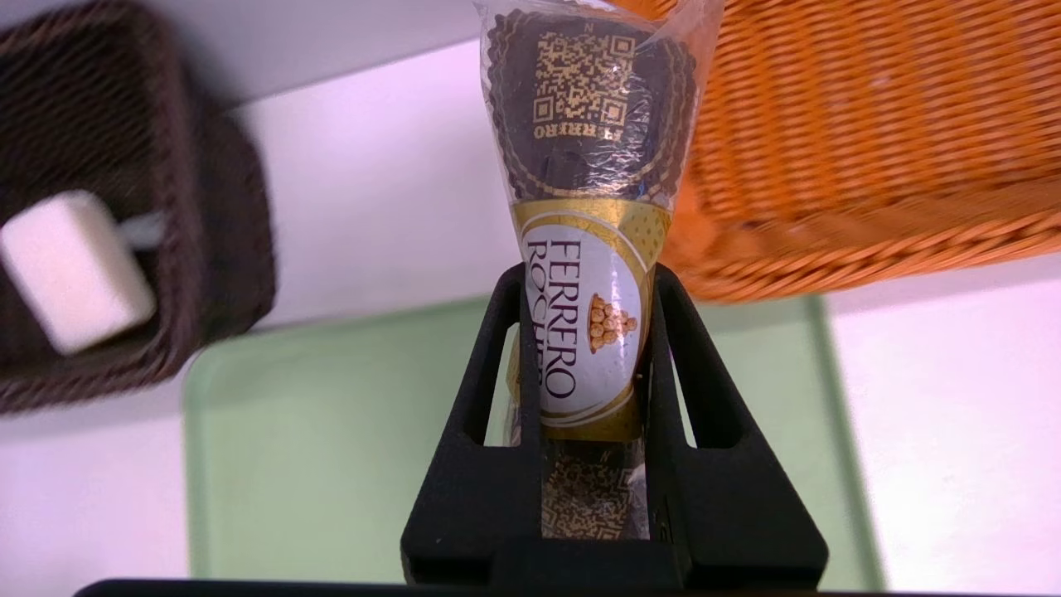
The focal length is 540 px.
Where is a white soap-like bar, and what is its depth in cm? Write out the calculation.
Location: (71, 268)
Edge pixels: (37, 204), (110, 337)
Span in the image = sqrt((110 - 37)**2 + (337 - 204)**2) = 152 px
Real span ~ 9.2 cm
Depth = focal length * real span / span in the image = 540 * 9.2 / 152 = 32.7 cm
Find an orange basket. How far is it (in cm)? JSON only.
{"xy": [874, 160], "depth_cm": 27.4}
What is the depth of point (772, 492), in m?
0.070
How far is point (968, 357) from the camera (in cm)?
26.2
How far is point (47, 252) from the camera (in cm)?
32.4
